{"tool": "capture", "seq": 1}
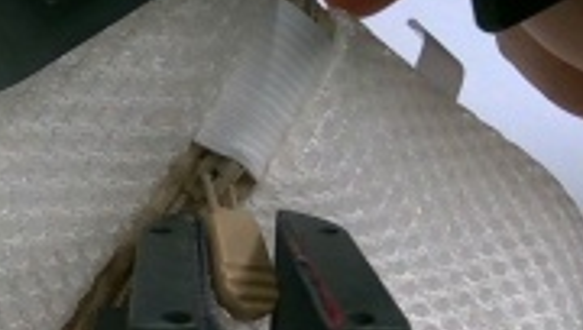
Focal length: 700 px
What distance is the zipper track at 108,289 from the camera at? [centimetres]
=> 13.5 centimetres
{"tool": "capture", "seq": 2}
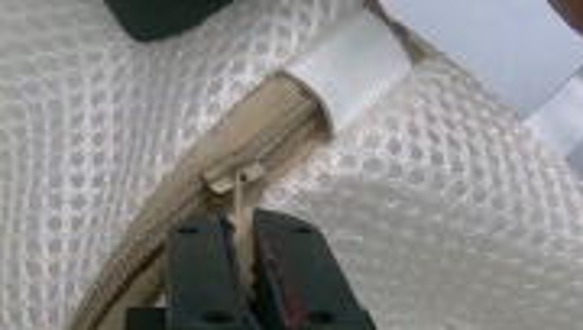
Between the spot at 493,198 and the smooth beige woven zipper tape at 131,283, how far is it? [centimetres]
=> 7.7 centimetres
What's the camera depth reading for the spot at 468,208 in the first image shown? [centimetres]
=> 15.7 centimetres
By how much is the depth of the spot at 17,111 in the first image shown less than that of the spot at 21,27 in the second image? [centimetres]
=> 3.7 centimetres
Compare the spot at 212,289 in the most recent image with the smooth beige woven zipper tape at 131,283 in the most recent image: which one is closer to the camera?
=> The spot at 212,289 in the most recent image
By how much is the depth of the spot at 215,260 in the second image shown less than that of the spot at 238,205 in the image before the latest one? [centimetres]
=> 4.2 centimetres
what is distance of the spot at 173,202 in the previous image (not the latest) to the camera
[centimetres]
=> 13.8 centimetres
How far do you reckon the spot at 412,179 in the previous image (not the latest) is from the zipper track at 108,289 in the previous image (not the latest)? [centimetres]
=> 6.6 centimetres
